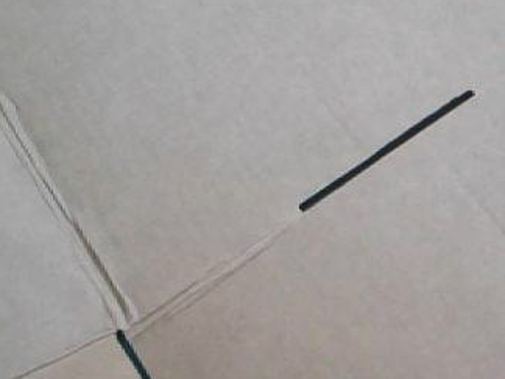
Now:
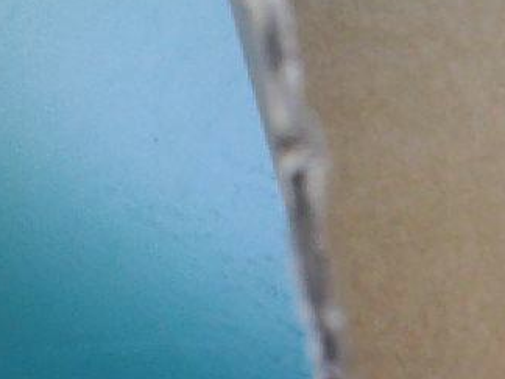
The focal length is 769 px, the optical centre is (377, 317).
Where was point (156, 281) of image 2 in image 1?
out of view
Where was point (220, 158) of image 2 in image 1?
out of view
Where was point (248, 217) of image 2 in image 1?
out of view
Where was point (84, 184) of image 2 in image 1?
out of view
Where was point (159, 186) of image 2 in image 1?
out of view
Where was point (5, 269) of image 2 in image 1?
out of view
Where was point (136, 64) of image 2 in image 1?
out of view
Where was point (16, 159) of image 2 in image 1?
out of view
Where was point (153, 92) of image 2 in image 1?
out of view
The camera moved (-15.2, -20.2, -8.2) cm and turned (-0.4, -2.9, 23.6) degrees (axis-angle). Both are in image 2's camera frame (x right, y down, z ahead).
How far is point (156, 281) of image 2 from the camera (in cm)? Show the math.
Same point in image 1: out of view, so can't triangulate
Depth by eye ≈ 39.0 cm
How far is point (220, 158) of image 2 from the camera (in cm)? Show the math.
Same point in image 1: out of view, so can't triangulate
Depth by eye ≈ 39.5 cm
